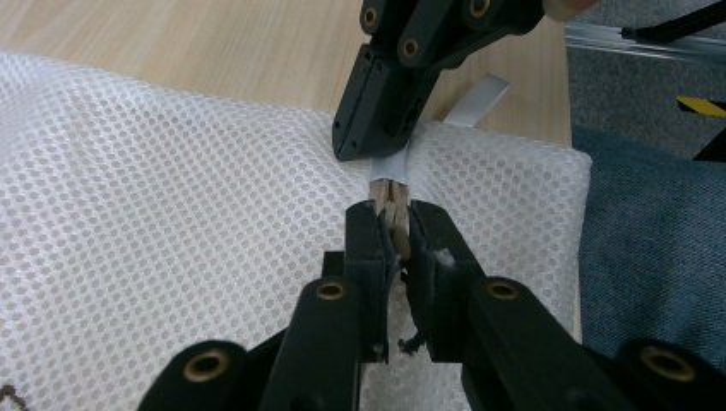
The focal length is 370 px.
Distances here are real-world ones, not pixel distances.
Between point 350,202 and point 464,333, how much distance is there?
0.214ft

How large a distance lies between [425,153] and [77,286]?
0.13 metres

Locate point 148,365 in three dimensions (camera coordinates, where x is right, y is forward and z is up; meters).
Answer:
(-0.069, 0.118, -0.051)

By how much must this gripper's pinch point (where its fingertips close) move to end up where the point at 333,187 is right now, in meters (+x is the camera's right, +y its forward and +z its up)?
(-0.021, 0.024, 0.014)

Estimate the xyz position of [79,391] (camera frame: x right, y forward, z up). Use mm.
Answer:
(-88, 115, -58)

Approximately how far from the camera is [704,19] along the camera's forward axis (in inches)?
29.45

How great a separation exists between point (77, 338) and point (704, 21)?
1088 mm

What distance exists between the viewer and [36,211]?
0.453 ft

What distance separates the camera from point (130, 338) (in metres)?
0.12

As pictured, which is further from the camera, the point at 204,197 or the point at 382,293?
the point at 204,197

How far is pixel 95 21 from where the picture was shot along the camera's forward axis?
0.19 m

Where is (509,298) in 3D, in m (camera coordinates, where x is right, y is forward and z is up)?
(0.026, 0.065, -0.016)

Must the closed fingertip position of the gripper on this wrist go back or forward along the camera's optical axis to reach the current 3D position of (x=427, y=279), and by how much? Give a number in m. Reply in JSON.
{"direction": "back", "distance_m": 0.034}

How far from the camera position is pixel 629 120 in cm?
77.8

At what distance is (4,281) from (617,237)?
0.24 metres

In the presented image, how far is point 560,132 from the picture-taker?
156mm

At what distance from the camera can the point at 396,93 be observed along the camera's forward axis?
0.394ft

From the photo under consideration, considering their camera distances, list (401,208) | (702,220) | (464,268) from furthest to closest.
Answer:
1. (702,220)
2. (401,208)
3. (464,268)

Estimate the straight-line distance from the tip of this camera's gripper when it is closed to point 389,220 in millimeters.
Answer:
5

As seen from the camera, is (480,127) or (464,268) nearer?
(464,268)

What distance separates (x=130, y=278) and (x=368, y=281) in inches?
3.93

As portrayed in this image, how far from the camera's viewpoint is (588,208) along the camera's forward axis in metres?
0.18

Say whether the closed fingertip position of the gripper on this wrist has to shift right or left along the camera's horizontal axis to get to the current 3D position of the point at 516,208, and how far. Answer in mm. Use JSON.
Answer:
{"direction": "right", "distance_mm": 44}

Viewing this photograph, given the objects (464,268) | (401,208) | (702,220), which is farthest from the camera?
(702,220)

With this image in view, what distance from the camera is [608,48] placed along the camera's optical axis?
2.725 feet

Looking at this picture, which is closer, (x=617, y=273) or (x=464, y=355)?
(x=464, y=355)

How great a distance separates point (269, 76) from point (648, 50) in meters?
0.97
